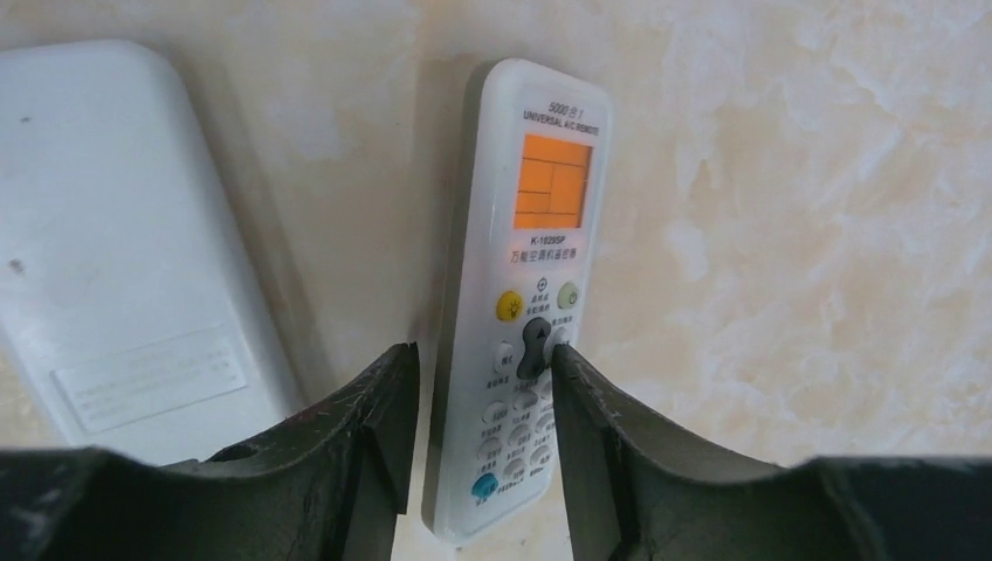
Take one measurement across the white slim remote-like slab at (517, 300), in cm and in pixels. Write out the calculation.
True span ≈ 13.1 cm
Endpoints: (493, 524), (543, 66)
Span in the image = √((543 - 493)² + (524 - 66)²) = 461 px
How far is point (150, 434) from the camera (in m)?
0.126
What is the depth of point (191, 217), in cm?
11.5
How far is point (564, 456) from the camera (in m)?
0.122
